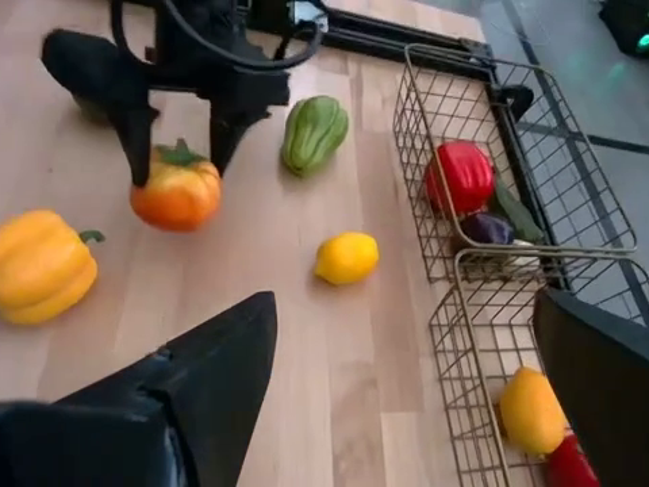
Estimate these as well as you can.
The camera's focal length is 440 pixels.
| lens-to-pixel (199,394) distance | 7.0 cm. |
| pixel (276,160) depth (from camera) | 53.9 cm. |
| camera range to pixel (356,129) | 60.2 cm. |
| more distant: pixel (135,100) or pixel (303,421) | Pixel (303,421). |
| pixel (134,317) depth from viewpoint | 40.7 cm. |
